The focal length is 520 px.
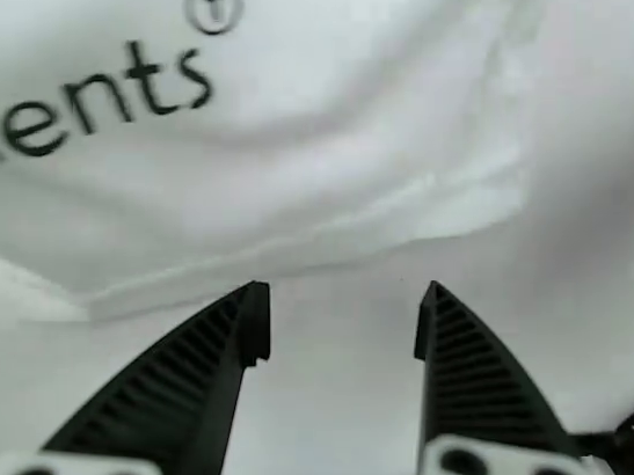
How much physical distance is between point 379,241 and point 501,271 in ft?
0.16

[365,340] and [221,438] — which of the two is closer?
[221,438]

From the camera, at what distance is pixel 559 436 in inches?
3.35

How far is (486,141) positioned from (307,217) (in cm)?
6.3

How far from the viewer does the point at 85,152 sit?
0.16 m

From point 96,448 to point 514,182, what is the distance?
149 mm

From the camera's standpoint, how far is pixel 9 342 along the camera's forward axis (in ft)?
0.65

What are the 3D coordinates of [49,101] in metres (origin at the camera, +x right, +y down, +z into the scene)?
(-0.079, -0.040, 0.151)

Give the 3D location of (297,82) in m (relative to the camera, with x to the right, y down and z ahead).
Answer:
(-0.006, -0.047, 0.156)

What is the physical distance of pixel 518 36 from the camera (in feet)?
0.51

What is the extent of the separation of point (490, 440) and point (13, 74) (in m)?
0.15

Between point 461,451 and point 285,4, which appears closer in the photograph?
point 461,451

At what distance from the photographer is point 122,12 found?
0.461 feet

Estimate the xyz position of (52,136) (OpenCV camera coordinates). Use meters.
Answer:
(-0.081, -0.031, 0.157)

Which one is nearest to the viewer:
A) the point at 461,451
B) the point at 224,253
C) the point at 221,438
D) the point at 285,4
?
the point at 461,451

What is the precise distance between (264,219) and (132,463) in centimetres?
11.1

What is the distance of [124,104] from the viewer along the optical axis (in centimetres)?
15.4

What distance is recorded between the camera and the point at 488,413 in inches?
3.54

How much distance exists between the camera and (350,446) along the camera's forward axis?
0.23 m

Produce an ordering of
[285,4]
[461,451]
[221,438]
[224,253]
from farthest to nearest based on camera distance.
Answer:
1. [224,253]
2. [285,4]
3. [221,438]
4. [461,451]

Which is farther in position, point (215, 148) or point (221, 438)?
point (215, 148)

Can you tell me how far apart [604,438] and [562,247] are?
104 millimetres

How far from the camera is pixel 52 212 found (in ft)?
0.56
